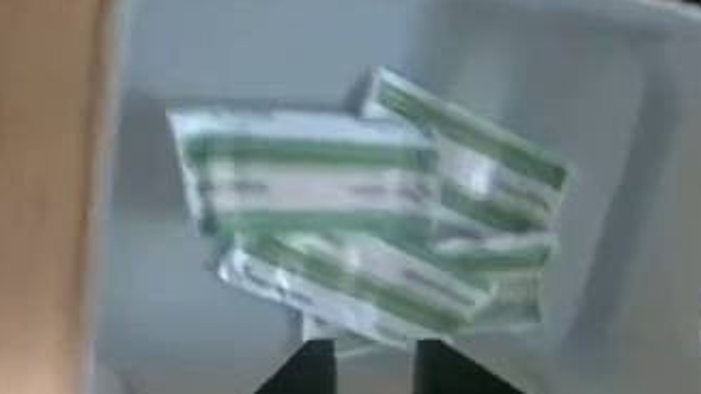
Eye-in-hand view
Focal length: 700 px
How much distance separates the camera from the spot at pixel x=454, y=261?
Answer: 9.0 inches.
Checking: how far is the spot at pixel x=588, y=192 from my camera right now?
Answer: 9.7 inches.
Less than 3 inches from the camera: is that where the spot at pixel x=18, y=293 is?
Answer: No.
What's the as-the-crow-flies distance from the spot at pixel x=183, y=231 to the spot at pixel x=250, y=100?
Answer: 1.6 inches.
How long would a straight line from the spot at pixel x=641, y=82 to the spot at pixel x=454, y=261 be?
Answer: 3.4 inches.
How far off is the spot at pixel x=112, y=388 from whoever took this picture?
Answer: 7.5 inches.
